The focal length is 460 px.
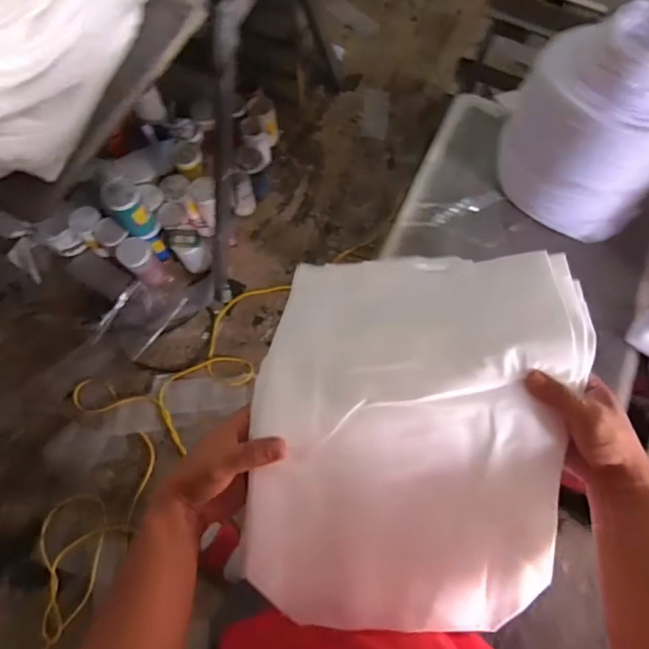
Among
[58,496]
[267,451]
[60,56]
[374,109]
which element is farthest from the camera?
[374,109]

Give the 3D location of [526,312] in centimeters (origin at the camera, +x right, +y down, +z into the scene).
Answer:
(21.4, -1.4, 48.1)

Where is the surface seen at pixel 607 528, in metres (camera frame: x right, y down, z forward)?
(0.253, 0.181, 0.414)

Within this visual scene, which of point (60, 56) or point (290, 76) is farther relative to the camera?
point (290, 76)

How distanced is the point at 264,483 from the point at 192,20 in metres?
0.90

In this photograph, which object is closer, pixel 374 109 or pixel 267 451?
pixel 267 451

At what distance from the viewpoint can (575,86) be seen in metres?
0.57

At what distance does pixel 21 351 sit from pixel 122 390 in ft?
1.39

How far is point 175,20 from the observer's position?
92.2 cm

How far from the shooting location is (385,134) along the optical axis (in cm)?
179.4

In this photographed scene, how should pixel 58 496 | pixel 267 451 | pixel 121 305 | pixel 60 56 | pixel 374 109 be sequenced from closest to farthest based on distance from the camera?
pixel 267 451 → pixel 60 56 → pixel 58 496 → pixel 121 305 → pixel 374 109

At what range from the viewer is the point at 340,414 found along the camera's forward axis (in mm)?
433

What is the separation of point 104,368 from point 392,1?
6.461 ft

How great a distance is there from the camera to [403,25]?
197.8 centimetres

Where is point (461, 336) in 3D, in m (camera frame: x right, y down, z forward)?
(0.142, 0.011, 0.473)

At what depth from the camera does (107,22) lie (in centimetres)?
77.9

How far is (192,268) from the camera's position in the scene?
156.3 centimetres

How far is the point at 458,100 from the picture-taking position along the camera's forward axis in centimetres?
81.8

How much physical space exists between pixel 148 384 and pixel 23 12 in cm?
103.5

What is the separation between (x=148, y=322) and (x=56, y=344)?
0.997ft

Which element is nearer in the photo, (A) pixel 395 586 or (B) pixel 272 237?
(A) pixel 395 586

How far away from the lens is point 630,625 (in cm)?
38.3

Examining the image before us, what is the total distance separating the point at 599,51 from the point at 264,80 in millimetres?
1285
